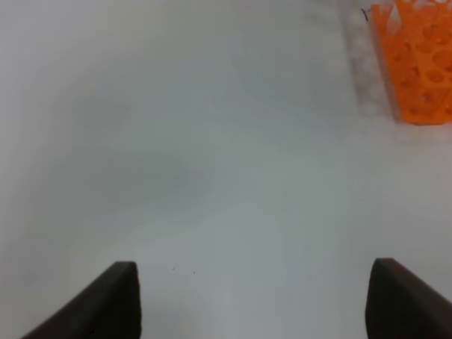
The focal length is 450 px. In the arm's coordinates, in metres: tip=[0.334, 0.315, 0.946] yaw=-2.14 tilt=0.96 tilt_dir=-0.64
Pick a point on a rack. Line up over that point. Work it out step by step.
Rack: at (434, 67)
Going straight down, the gripper lands: below the image
Error right in the image ≈ 0.185 m
Error up in the image ≈ 0.257 m
Image right, in the arm's axes = (cos(yaw), sin(yaw)) = (cos(-2.14), sin(-2.14)) = (-0.539, -0.842)
Image up, in the arm's axes = (-sin(yaw), cos(yaw)) = (0.842, -0.539)
Move = error right * image right + error up * image up = 0.185 * (-0.539, -0.842) + 0.257 * (0.842, -0.539) = (0.117, -0.294) m
Target = tip + move = (0.334, 0.315) + (0.117, -0.294) = (0.451, 0.021) m
Distance to move = sqrt(0.117^2 + (-0.294)^2) = 0.316 m
Lined up before the move (within 0.02 m)? 0.316 >= 0.02, so no
